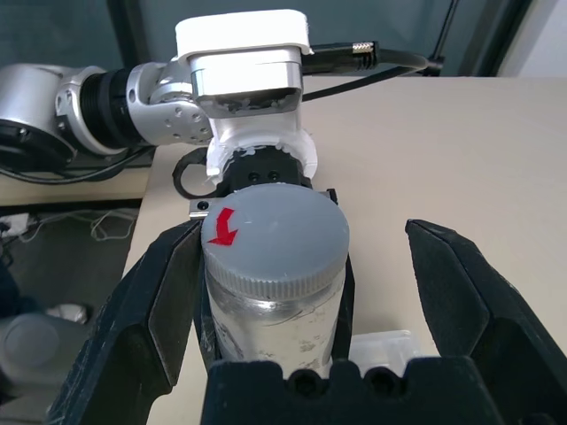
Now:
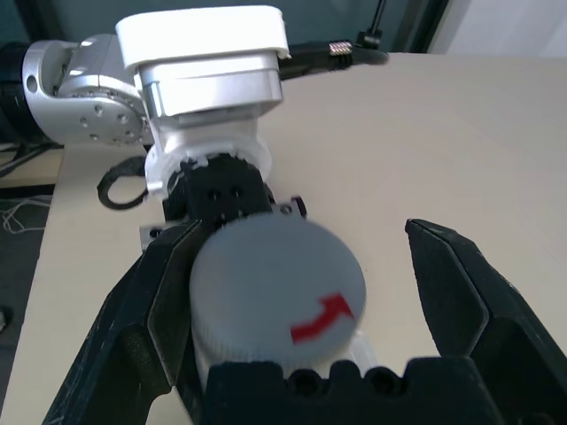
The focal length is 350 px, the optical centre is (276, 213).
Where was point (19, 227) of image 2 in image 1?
[103, 236]
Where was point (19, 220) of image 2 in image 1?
[104, 228]
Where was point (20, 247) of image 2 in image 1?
[102, 252]
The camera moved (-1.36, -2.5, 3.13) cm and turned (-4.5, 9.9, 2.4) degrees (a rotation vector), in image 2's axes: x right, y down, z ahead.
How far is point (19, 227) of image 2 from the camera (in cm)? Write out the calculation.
Match in image 1: (103, 236)
Lens distortion: small
With the camera's turn undone = (103, 236) rotated by (4.5, -9.9, -2.4) degrees = (21, 219)
Shift in y = 219 - 227 = -8 px, too small to triangulate
Estimated depth ≈ 102.1 cm
